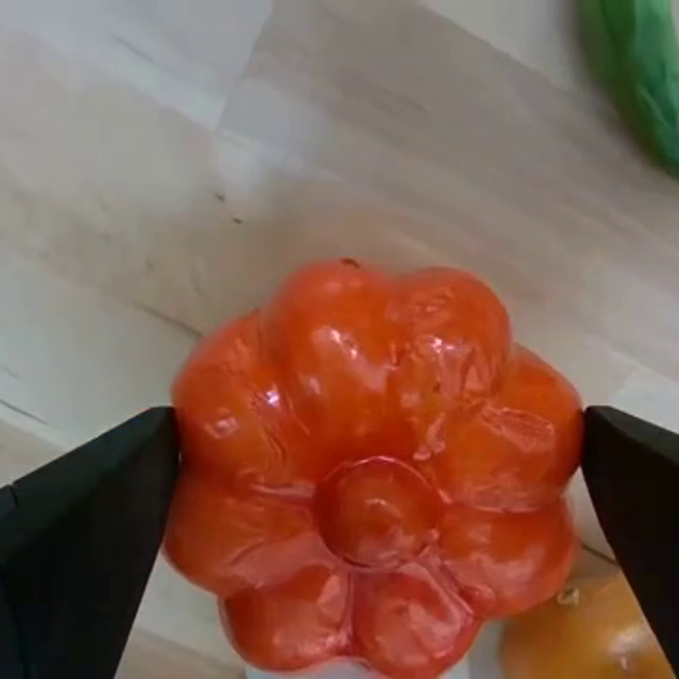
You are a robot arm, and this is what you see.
how should u move the fingers to reach the ribbed orange-red tomato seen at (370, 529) (side, height, depth)
In millimetres, please. A rough figure will do. Count left and up and forward as positive.

5, -4, -20

